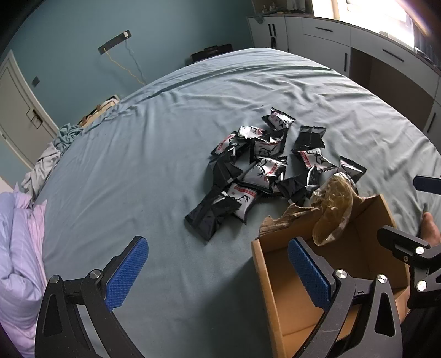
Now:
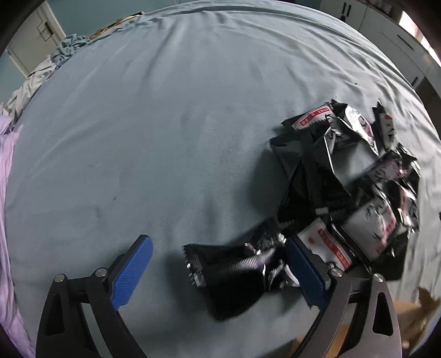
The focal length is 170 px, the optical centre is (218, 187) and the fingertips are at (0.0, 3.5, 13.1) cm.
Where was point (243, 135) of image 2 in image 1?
[194, 166]
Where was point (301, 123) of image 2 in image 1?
[218, 149]
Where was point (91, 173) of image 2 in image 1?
[125, 206]
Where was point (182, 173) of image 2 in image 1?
[170, 190]
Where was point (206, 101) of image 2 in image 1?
[175, 157]
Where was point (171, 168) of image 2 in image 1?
[165, 190]
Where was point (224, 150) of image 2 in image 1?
[187, 175]
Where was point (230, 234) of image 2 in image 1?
[195, 205]
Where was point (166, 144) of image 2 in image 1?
[161, 182]
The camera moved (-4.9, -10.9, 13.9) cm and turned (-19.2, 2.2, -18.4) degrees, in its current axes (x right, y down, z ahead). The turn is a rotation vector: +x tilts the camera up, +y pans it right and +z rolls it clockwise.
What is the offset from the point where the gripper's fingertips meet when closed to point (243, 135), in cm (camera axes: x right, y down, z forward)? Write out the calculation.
Same point in image 1: (194, 166)
Lens distortion: small
Without the rotation = (194, 166) rotated by (19.2, -2.2, 18.4) degrees = (203, 95)
Shift in x = 203 - 243 = -40 px
Pixels from centre = 203 - 218 = -15 px
Depth = (focal length · move right - pixels from centre · move ahead) / shift = (170 · (-4.9) - (-15) · 13.9) / (-40) = (-833 - (-208.5)) / (-40) = -624.5 / (-40) = 15.6 cm
Right of the camera ≈ 2.4 cm
Down from the camera ≈ -5.0 cm
From the fingertips = (right, down, depth) - fingertips = (2.4, -5.0, 15.6) - (0.0, 3.5, 13.1) = (2.4, -8.5, 2.5) cm
If I closed now, would that point be between the fingertips? no
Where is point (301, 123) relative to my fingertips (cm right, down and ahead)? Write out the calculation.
Same point in image 1: (218, 149)
Lens distortion: too large to triangulate
Depth ≈ 13.6 cm
Right of the camera ≈ 7.7 cm
Down from the camera ≈ -5.9 cm
From the fingertips = (right, down, depth) - fingertips = (7.7, -5.9, 13.6) - (0.0, 3.5, 13.1) = (7.7, -9.4, 0.5) cm
If I closed now, would that point be between the fingertips? no
